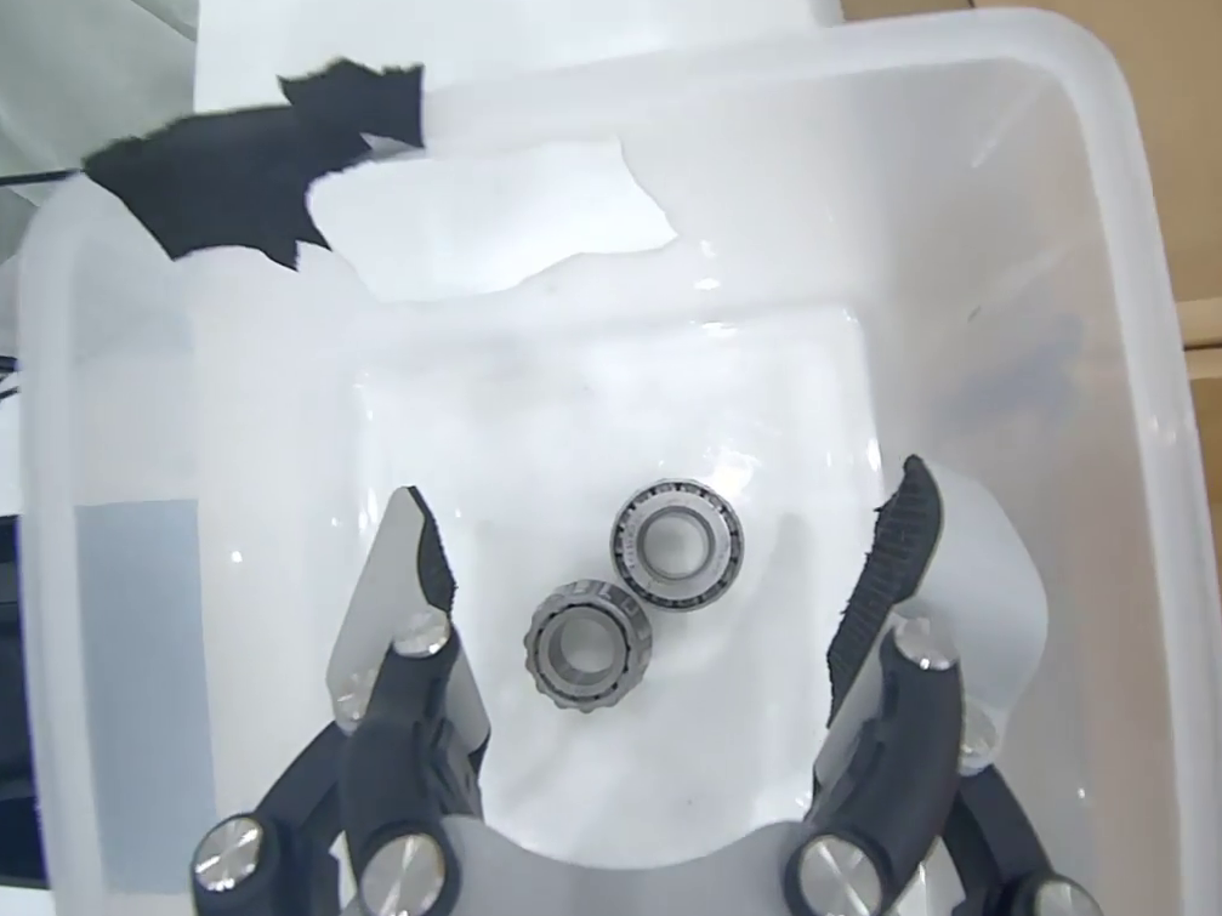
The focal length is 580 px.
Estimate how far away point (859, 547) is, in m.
0.18
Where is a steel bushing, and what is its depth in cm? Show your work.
Pixel: (589, 638)
Edge pixels: (539, 688), (636, 601)
Size in pixels = √((636 - 539)² + (688 - 601)²) = 130 px
Physical size ≈ 3.7 cm
Distance = focal length · physical size / size in pixels = 580 · 3.7 / 130 = 16.5 cm
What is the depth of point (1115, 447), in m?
0.09
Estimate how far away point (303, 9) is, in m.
0.21
